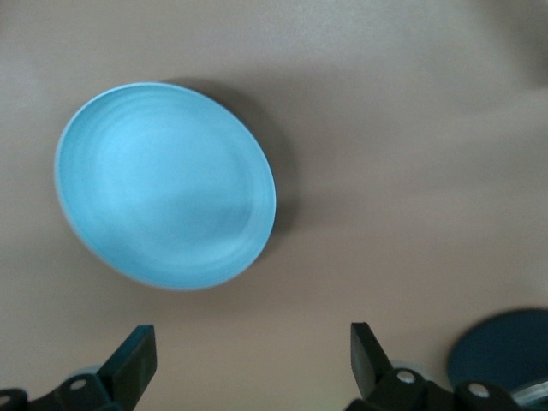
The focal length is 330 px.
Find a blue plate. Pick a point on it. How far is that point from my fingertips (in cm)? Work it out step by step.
Where the fingertips would meet: pixel (254, 327), depth ≈ 16.4 cm
Blue plate: pixel (164, 181), depth ≈ 31.4 cm
Forward = object depth - fingertip depth = 31.4 - 16.4 = 15.0 cm
Right of the fingertips ≈ -9.5 cm
Down from the fingertips ≈ -8.3 cm
Total distance = sqrt(forward^2 + right^2 + down^2) = sqrt(15.0^2 + (-9.5)^2 + (-8.3)^2) = 19.6 cm
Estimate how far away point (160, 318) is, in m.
0.387
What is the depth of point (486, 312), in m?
0.357
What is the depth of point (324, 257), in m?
0.339
